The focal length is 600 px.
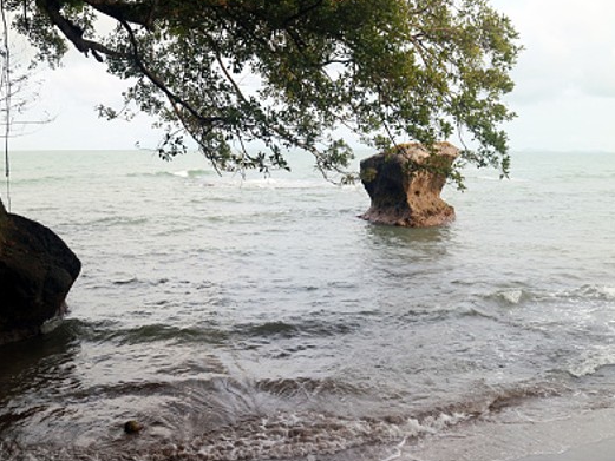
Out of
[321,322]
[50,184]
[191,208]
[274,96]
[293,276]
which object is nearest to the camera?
[274,96]

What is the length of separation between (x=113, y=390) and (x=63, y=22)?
5251 mm

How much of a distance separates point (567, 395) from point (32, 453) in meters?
5.93

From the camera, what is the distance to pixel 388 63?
23.7 ft

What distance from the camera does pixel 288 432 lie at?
603cm

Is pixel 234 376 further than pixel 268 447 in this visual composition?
Yes

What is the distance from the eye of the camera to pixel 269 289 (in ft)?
41.2

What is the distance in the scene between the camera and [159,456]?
5.44m

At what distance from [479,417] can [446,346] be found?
2567mm

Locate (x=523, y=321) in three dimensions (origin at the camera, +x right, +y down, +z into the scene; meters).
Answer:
(3.74, 1.58, 10.46)

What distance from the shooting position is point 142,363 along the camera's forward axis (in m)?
8.04

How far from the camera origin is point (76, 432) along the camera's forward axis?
19.3 ft

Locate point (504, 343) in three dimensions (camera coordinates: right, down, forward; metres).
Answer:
(3.00, 1.73, 9.19)

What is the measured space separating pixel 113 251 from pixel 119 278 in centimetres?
367

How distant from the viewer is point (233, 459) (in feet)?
17.9

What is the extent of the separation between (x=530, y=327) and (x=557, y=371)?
6.97ft

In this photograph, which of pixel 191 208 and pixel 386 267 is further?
pixel 191 208

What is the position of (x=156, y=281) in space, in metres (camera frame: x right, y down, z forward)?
(-3.33, 1.12, 13.17)

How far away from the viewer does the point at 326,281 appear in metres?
13.5

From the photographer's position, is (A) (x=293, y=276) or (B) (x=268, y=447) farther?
(A) (x=293, y=276)

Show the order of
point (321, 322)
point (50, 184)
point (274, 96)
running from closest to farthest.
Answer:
point (274, 96) < point (321, 322) < point (50, 184)

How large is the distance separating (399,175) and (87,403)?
17175mm

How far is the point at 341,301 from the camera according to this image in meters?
11.7
